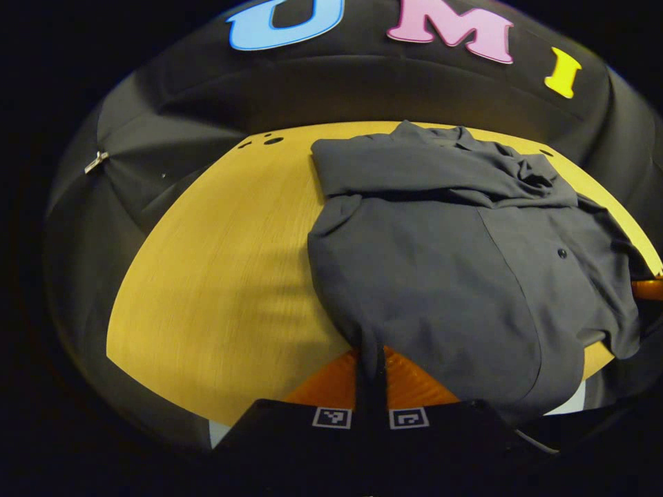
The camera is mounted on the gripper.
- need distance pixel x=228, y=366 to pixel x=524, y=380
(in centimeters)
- From pixel x=228, y=366 to pixel x=524, y=380 it is 23.1 cm.
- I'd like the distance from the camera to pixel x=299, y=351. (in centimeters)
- The camera is separated from pixel x=299, y=351 by 15.0 cm.
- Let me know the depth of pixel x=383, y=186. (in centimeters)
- The z-distance from the camera to pixel x=383, y=186 is 23.8 cm.
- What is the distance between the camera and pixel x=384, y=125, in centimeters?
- Pixel x=384, y=125 sits 51.8 cm from the camera.
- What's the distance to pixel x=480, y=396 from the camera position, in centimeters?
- The distance between the lens and pixel x=480, y=396 is 8.9 cm.
